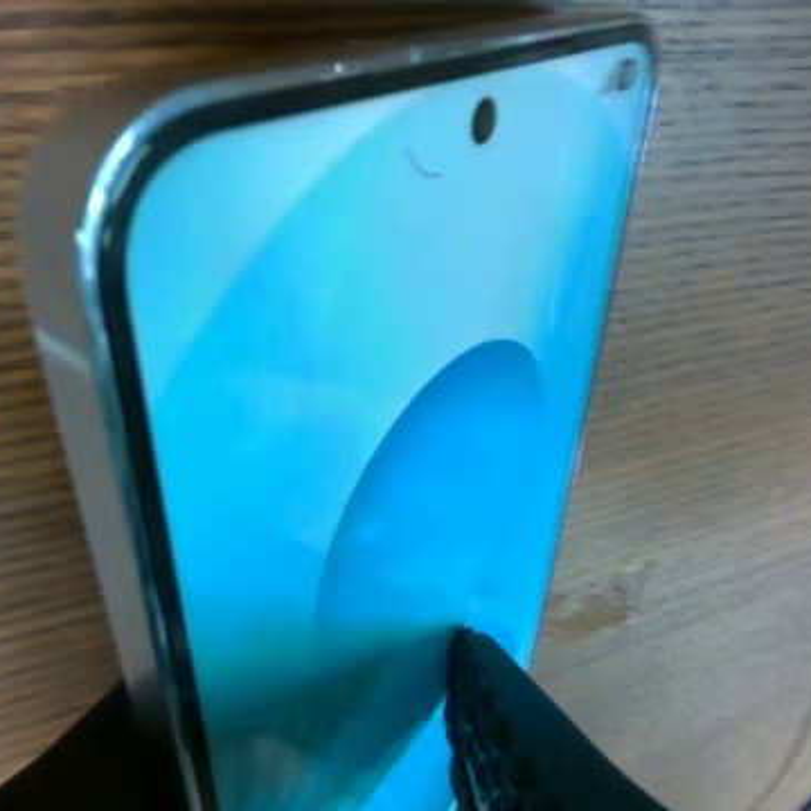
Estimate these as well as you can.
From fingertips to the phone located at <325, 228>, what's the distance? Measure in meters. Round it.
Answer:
0.06 meters
